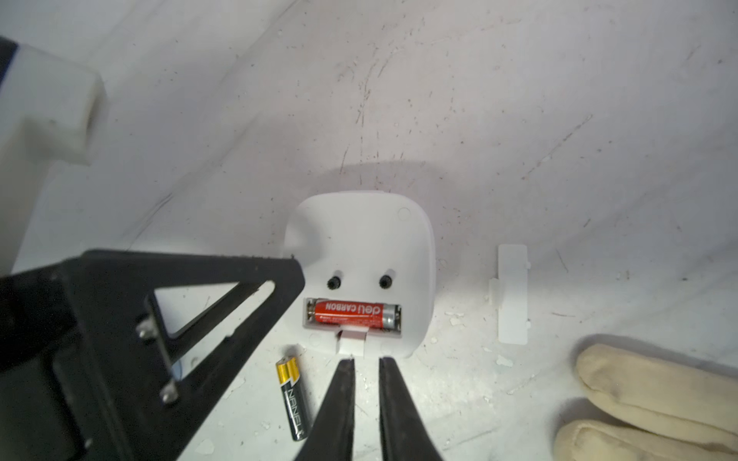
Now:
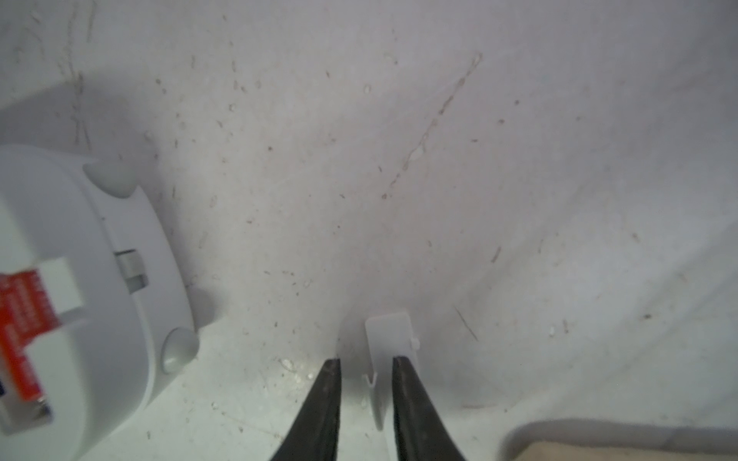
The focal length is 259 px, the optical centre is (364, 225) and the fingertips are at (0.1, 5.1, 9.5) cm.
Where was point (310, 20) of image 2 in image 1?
[499, 84]
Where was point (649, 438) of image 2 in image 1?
[683, 361]
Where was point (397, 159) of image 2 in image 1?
[534, 159]
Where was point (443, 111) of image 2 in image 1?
[565, 140]
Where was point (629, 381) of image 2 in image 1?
[669, 320]
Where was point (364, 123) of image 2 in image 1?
[518, 138]
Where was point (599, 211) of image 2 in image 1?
[656, 208]
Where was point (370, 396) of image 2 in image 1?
[492, 293]
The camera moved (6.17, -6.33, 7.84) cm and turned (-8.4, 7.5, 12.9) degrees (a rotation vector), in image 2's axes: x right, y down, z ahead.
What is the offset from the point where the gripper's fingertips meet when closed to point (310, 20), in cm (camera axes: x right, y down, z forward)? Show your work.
Same point in image 1: (499, 84)
Lens distortion: small
Without the rotation = (499, 84) rotated by (8.4, -7.5, -12.9) degrees = (430, 14)
Disparity in x = 430 - 310 = 120 px
Pixels from centre = 430 - 364 = 66 px
Depth = (focal length * move right - pixels from centre * move ahead) / disparity = (259 * 6.17 - 66 * 7.84) / 120 = (1598.03 - 517.44) / 120 = 1080.59 / 120 = 9.0 cm
Right of the camera: about -1.9 cm
Down from the camera: about -6.7 cm
Offset = (right, down, depth) - fingertips = (-1.9, -6.7, 9.0) - (0.1, 5.1, 9.5) = (-2.0, -11.8, -0.5) cm
Between the fingers? no
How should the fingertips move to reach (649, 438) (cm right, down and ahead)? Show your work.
Same point in image 1: (683, 361)
Lens distortion: small
Without the rotation = (683, 361) rotated by (8.4, -7.5, -12.9) degrees = (613, 245)
Disparity in y = 245 - 438 = -193 px
Pixels from centre = 245 - 225 = 20 px
Depth = (focal length * move down - pixels from centre * move ahead) / disparity = (259 * (-6.33) - 20 * 7.84) / (-193) = (-1639.47 - 156.8) / (-193) = -1796.27 / (-193) = 9.3 cm
Right of the camera: about 10.3 cm
Down from the camera: about 7.2 cm
Offset = (right, down, depth) - fingertips = (10.3, 7.2, 9.3) - (0.1, 5.1, 9.5) = (10.2, 2.1, -0.2) cm
Between the fingers? no
